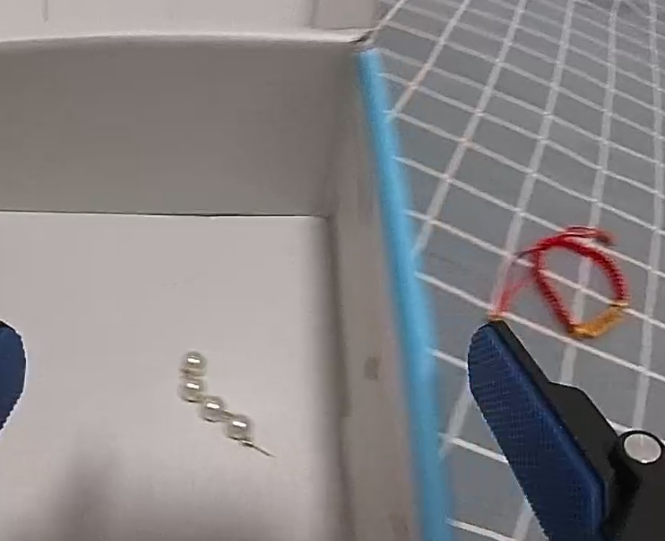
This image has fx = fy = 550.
If you stretched a string from the grey checked cover at 642,59 straight to point 161,133, how long would it be?
Answer:
0.468 m
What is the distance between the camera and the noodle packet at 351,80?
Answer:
can't see any noodle packet
Not the pixel distance, the real one: how far is point 214,158 from point 432,412?
Answer:
0.169 m
